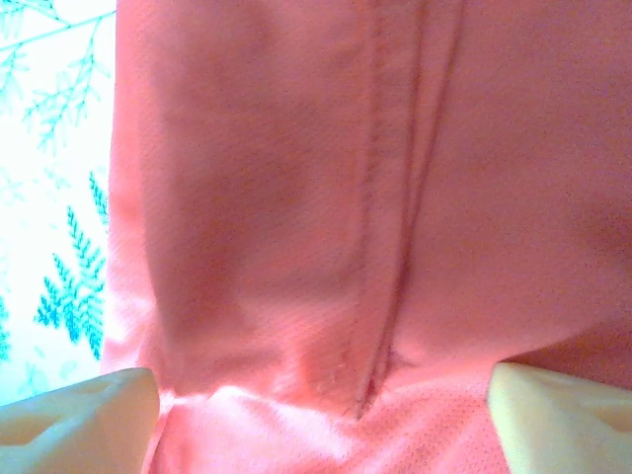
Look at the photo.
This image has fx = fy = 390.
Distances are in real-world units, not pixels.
pixel x=580, y=157 ↔ pixel x=415, y=429 distance: 0.082 m
pixel x=245, y=141 z distance from camera: 0.116 m
camera depth of pixel x=530, y=388: 0.078 m
distance from camera to pixel x=415, y=429: 0.109 m
